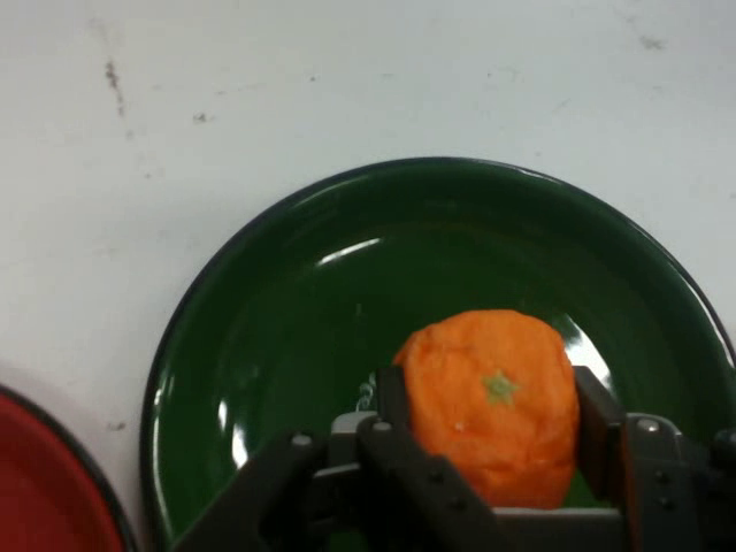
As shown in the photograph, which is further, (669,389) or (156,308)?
(156,308)

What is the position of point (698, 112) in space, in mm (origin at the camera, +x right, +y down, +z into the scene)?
(159, -79, 339)

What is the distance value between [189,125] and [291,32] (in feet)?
0.253

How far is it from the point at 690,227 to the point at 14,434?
29.0cm

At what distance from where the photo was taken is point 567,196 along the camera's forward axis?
0.288 m

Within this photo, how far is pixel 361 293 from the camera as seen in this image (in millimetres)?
303

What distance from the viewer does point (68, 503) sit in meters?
0.250

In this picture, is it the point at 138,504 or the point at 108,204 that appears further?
the point at 108,204

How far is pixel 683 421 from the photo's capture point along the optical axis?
0.267m

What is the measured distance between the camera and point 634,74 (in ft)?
1.152

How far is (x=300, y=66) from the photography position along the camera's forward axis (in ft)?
1.203

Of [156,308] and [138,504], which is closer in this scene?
[138,504]

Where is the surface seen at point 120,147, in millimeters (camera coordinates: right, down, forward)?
(-125, -64, 352)

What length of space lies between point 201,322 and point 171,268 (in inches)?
2.23

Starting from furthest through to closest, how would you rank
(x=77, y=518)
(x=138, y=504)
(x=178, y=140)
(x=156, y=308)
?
(x=178, y=140) > (x=156, y=308) > (x=138, y=504) > (x=77, y=518)

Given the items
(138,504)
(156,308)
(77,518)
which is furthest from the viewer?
(156,308)

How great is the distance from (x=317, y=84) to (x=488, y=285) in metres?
0.142

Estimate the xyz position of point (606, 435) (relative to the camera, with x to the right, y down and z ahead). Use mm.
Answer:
(50, 34, 148)

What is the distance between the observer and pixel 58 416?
0.294m

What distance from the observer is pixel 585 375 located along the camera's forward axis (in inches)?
6.82

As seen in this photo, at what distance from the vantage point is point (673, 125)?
1.105 ft

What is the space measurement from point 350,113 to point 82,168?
13.6 centimetres

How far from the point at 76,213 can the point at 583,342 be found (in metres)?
0.241
